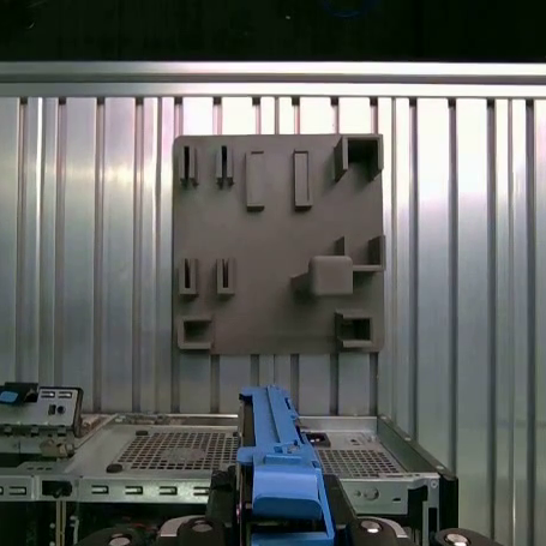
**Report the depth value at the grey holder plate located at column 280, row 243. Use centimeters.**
46.6 cm

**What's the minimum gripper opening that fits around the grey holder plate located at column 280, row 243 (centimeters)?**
20.2 cm

